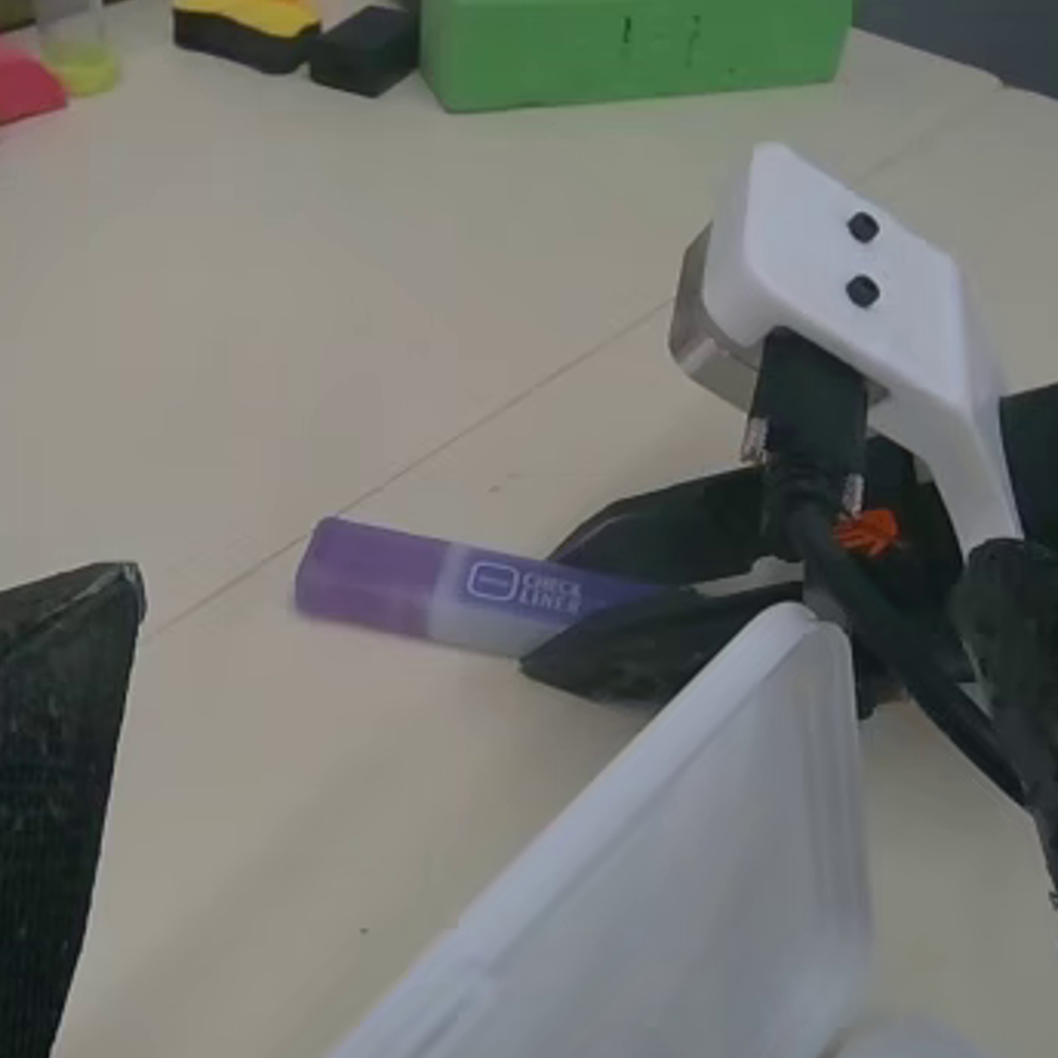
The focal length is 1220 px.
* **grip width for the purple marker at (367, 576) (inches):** 1
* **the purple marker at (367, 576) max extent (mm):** 71
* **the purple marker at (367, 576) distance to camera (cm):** 30
